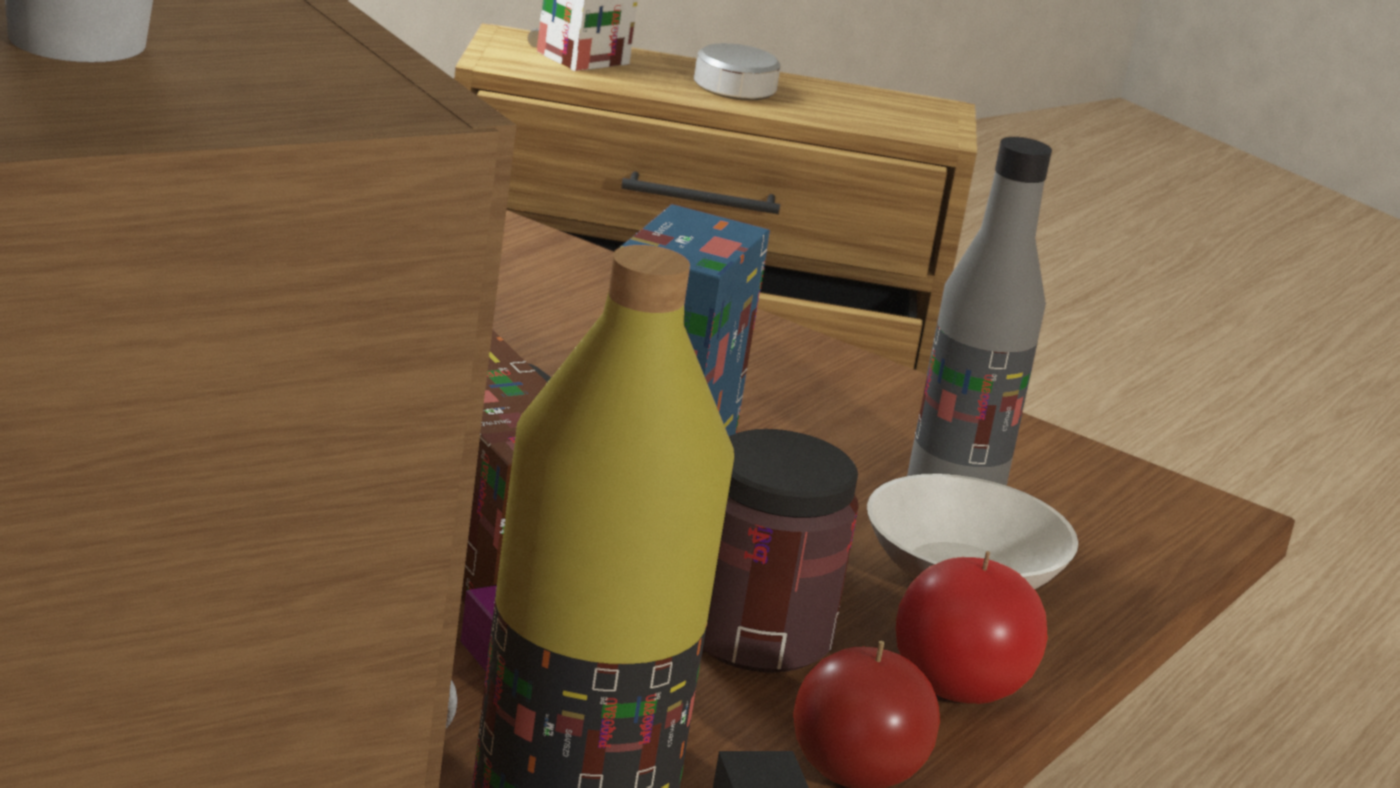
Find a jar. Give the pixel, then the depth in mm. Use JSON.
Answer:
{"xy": [781, 551], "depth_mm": 1273}

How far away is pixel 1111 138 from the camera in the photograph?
4922 millimetres

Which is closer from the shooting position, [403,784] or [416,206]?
[416,206]

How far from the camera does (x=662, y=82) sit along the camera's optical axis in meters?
2.547

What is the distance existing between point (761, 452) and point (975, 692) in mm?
165

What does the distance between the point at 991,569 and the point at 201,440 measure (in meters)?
0.574

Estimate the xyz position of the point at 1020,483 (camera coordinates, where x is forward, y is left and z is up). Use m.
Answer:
(1.562, -0.200, -0.056)

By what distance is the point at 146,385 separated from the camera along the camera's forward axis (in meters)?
0.800

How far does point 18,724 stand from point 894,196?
5.734 ft

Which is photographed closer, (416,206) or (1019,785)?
(416,206)

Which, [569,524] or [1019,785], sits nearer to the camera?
[569,524]

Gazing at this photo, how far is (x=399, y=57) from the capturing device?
88.3 cm

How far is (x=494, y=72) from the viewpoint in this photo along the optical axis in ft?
8.199

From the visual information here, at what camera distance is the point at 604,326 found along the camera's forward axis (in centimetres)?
97.4

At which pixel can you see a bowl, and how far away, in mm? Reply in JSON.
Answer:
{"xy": [969, 525], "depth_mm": 1473}

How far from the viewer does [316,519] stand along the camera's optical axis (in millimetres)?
858

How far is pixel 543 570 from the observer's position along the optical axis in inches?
38.90

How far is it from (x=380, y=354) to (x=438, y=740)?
0.171 metres

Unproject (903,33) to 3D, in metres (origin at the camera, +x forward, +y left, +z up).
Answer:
(4.675, -0.380, 0.673)
